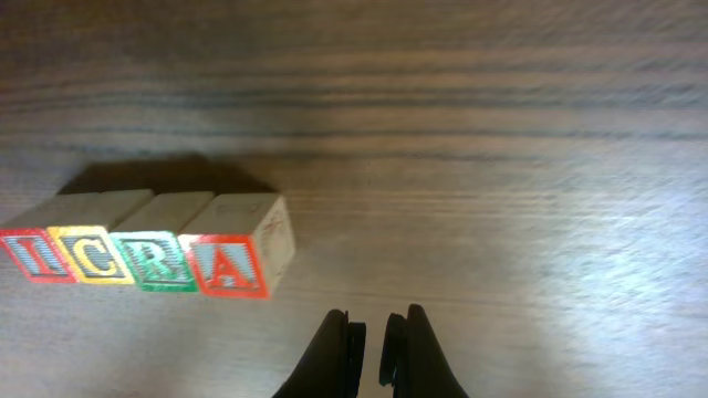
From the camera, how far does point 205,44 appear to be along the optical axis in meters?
0.125

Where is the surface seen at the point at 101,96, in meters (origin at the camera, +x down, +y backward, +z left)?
(-0.041, -0.144, 0.101)

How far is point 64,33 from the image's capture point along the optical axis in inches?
5.25

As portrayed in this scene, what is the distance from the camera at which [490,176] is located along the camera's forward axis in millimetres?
128

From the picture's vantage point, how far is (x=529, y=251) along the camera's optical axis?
0.457ft

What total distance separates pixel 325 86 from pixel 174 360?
208mm

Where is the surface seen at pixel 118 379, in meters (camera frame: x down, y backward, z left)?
(0.132, -0.258, 0.168)

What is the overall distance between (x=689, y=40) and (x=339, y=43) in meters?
0.099

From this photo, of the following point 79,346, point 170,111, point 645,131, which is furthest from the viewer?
point 79,346

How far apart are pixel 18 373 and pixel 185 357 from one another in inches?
6.88

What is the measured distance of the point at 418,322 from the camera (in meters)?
0.078

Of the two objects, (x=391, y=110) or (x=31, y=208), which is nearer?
(x=391, y=110)

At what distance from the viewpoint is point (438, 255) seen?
0.149m

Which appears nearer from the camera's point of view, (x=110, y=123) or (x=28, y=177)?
(x=110, y=123)

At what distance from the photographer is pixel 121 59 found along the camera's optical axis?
5.27 inches

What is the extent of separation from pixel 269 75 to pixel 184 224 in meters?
0.064

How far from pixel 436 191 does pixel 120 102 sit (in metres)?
0.130

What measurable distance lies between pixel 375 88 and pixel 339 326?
0.258ft

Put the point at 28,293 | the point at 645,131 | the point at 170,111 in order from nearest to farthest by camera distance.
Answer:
the point at 645,131, the point at 170,111, the point at 28,293

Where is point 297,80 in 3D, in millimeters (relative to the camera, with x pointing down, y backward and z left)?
(-41, -125, 19)

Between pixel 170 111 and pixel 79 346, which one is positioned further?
pixel 79 346

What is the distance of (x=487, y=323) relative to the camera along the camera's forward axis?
161 millimetres

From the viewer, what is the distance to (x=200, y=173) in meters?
0.152
